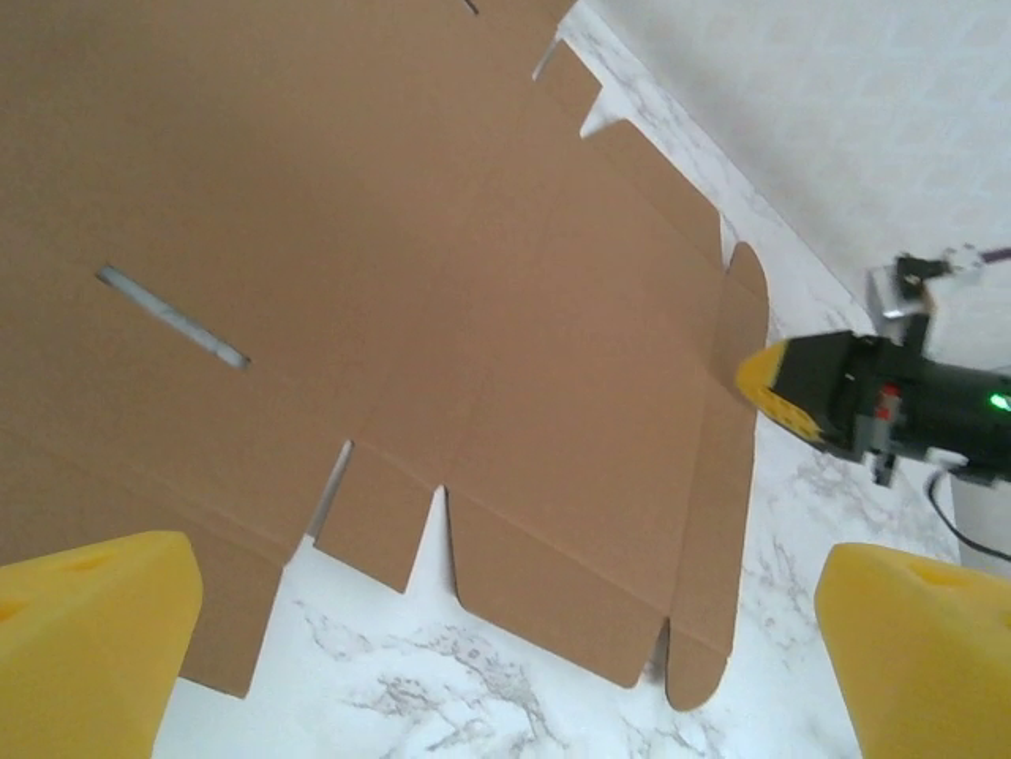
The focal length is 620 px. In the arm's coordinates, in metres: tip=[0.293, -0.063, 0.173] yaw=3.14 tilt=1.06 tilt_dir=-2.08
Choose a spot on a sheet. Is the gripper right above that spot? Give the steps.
Sheet: at (553, 577)
Where the gripper would land: (202, 583)
Offset right in the picture ≈ 0.168 m
Offset up in the picture ≈ 0.008 m
Picture right, in the arm's axes = (cos(yaw), sin(yaw)) = (cos(3.14), sin(3.14)) = (-1.000, 0.002)
Picture up, in the arm's axes = (-sin(yaw), cos(yaw)) = (-0.002, -1.000)
Move = offset right × picture right + offset up × picture up = 0.168 × (-1.000, 0.002) + 0.008 × (-0.002, -1.000) = (-0.168, -0.008) m
Goal = tip + move = (0.293, -0.063) + (-0.168, -0.008) = (0.125, -0.071) m
Length of the move = √((-0.168)² + (-0.008)²) = 0.168 m
Lined up (within 0.02 m)? 0.168 ≥ 0.02, so no
